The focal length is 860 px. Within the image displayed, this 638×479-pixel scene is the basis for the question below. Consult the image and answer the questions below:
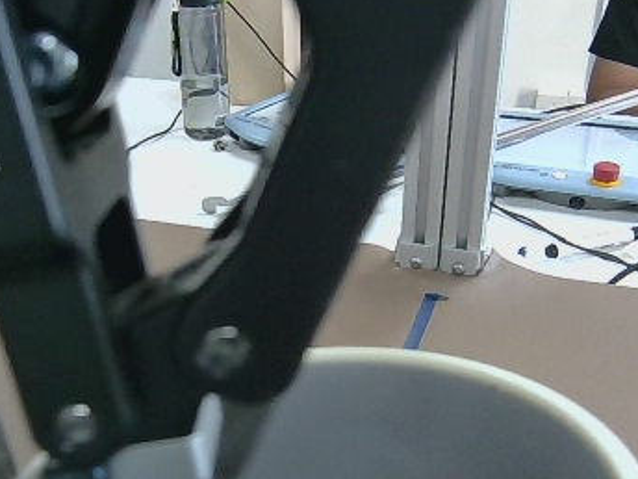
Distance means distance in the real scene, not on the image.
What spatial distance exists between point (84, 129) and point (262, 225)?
25 mm

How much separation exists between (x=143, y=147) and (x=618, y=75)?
2.607 ft

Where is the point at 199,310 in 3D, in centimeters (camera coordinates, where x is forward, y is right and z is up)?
(9.3, -1.3, -0.8)

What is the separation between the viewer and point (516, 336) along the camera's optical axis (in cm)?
60.7

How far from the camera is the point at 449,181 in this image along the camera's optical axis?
63.8cm

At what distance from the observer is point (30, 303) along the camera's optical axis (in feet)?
0.307

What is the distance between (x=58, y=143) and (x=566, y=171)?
996mm

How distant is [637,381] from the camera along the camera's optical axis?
56.2 centimetres

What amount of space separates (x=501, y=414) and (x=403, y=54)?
6.5 centimetres

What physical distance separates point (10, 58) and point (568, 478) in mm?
90

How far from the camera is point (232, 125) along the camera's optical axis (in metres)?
1.204

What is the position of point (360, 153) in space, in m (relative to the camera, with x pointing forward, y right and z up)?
(0.087, 0.004, 0.009)

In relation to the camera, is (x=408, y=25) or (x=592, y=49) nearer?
(x=408, y=25)

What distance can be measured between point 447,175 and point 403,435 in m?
0.510

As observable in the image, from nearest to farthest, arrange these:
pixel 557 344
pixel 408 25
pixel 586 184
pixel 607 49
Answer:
pixel 408 25, pixel 557 344, pixel 586 184, pixel 607 49

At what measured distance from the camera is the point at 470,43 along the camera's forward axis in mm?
589

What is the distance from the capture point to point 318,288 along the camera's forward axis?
3.64 inches

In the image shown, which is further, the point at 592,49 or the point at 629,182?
the point at 592,49

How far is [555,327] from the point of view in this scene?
2.030 feet

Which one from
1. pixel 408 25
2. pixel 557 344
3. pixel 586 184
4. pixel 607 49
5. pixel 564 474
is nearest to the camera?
pixel 408 25

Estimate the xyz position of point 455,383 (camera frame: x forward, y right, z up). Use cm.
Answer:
(13.1, 2.1, -2.2)

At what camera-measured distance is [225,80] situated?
1.243 meters

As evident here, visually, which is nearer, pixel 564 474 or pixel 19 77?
pixel 19 77
